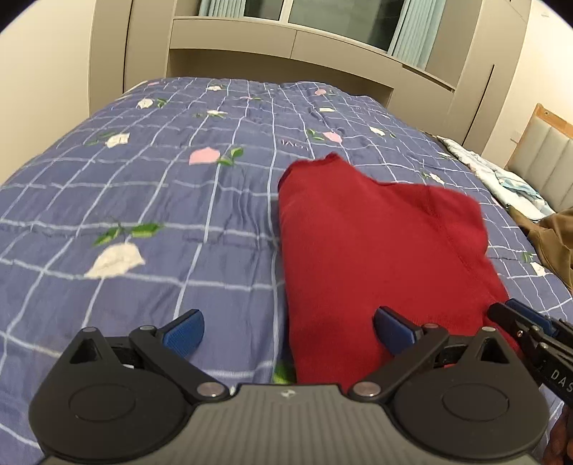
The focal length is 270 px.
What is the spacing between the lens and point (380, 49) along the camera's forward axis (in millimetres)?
1677

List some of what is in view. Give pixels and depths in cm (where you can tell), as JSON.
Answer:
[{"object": "padded headboard", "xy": [548, 157]}, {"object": "red knit garment", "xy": [376, 243], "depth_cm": 19.1}, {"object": "blue checked quilt", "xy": [143, 200], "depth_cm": 24.6}]

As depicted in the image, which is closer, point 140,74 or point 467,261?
point 467,261

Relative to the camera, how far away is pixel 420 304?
0.513 ft

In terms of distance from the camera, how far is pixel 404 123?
847 mm

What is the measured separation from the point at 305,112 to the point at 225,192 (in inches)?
19.61

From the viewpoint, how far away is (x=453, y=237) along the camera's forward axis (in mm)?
227

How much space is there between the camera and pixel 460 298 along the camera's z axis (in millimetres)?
168

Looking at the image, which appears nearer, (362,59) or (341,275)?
(341,275)

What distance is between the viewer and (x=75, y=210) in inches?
8.33

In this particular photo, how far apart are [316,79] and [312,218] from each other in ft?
5.37

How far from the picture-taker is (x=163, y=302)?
170 millimetres

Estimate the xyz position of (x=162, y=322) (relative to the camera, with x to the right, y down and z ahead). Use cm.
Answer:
(-8.5, 4.9, 15.8)

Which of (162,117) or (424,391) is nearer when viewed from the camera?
(424,391)

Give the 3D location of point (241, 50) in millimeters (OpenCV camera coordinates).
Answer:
(-270, -1109, 1167)

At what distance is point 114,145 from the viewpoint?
330mm

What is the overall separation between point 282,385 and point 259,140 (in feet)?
1.42

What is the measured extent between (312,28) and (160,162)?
211.8 cm
